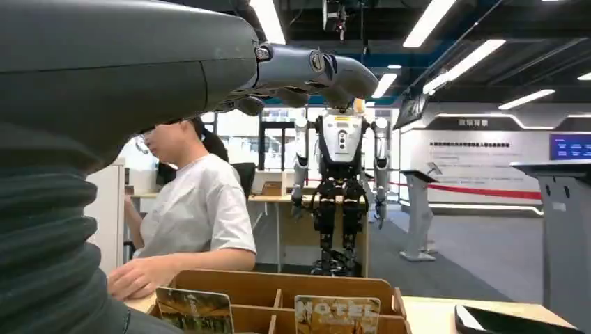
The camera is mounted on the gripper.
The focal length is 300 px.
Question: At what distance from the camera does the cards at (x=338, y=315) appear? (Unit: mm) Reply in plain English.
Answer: The depth of the cards at (x=338, y=315) is 178 millimetres.

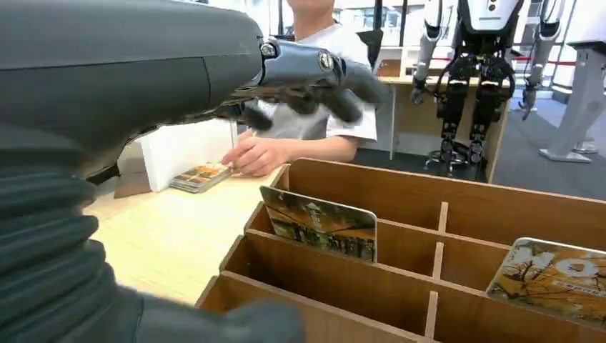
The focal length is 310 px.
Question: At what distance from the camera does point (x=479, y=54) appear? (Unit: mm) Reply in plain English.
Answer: The depth of point (x=479, y=54) is 1578 millimetres.

